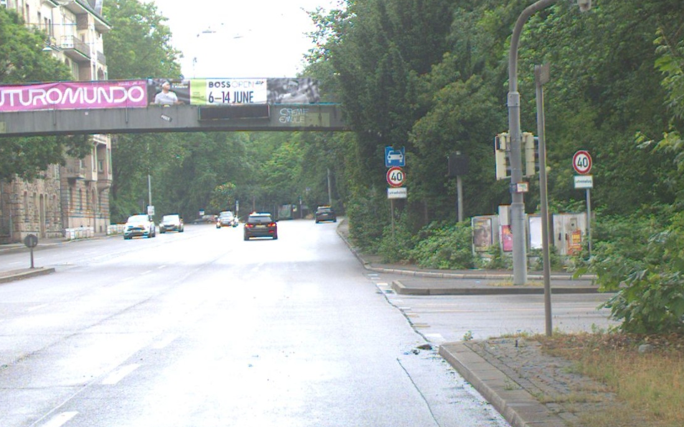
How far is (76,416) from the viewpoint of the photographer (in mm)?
16622

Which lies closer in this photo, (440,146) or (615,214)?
(615,214)

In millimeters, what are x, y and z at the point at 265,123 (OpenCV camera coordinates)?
(-2683, -3157, 74847)

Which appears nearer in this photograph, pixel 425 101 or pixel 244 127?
pixel 425 101

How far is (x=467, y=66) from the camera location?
62.2m

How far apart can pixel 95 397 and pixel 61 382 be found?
174 cm

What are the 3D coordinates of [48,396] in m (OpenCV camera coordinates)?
(-2.58, 1.61, 18.70)

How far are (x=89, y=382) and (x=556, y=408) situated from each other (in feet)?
19.9

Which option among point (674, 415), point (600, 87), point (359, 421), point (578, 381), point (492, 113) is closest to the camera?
point (674, 415)

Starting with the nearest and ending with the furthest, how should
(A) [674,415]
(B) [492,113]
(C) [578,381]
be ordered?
(A) [674,415]
(C) [578,381]
(B) [492,113]

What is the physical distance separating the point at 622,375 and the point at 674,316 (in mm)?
3578

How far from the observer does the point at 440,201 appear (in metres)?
62.4

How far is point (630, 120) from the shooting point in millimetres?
65844

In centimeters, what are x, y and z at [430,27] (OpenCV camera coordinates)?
(267, -562, 6474)

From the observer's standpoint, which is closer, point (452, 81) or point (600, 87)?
point (452, 81)

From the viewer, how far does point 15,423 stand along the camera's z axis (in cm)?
1626

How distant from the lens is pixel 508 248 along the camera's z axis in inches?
2218

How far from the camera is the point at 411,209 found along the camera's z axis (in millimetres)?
70710

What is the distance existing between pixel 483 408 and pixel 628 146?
40781 millimetres

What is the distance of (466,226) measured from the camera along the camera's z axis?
61.6m

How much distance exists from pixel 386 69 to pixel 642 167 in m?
9.78

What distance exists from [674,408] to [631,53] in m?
45.1

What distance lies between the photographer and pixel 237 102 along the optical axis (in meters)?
74.3
